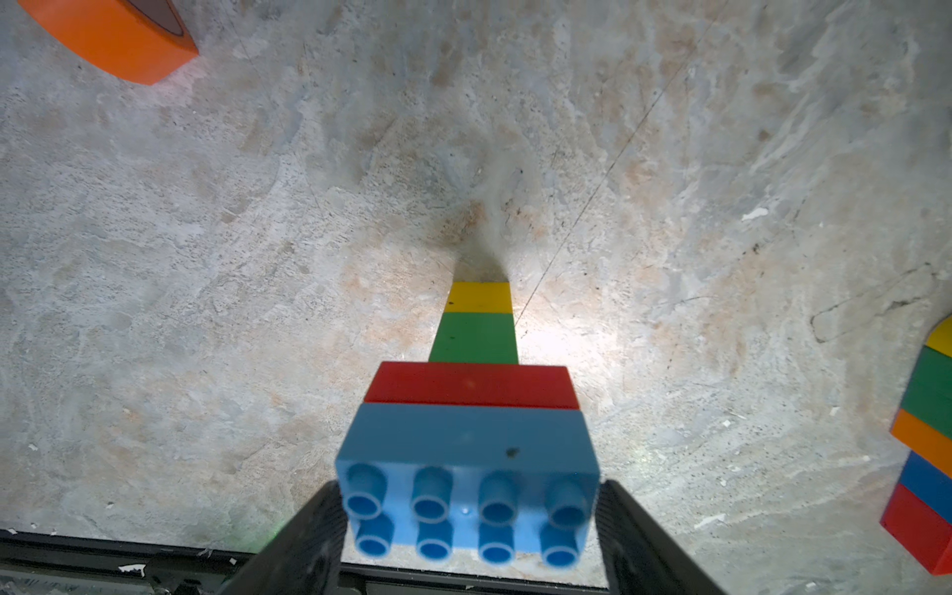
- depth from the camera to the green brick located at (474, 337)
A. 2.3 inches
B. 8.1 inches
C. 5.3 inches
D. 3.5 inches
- C. 5.3 inches
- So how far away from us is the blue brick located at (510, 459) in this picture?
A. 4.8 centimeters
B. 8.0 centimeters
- B. 8.0 centimeters
